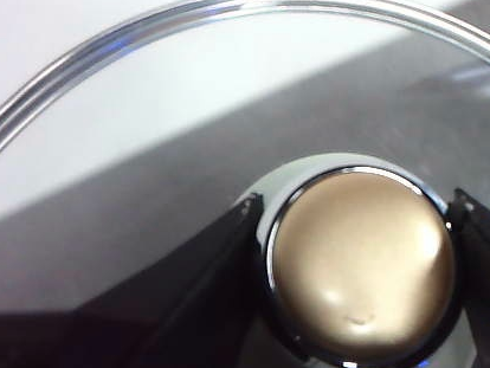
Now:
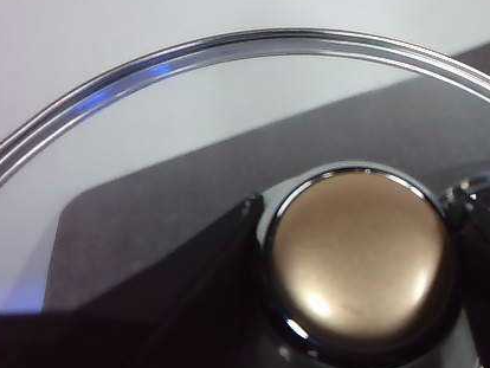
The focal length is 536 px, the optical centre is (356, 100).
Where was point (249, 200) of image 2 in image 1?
on the gripper
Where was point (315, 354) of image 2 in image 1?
moved
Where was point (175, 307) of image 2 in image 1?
on the gripper
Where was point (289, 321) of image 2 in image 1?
moved
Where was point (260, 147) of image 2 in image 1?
out of view
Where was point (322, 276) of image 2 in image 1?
moved
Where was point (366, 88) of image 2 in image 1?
[150, 144]
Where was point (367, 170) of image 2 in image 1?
moved
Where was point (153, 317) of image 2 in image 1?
on the gripper
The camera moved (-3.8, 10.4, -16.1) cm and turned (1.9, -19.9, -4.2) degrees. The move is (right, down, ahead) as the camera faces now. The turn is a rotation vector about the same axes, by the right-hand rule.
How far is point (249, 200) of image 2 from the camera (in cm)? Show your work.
Match in image 1: it moves with the camera, so can't triangulate
Estimated depth ≈ 12.4 cm
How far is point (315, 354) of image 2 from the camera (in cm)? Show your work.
Match in image 1: it moved, so can't triangulate
Estimated depth ≈ 9.1 cm
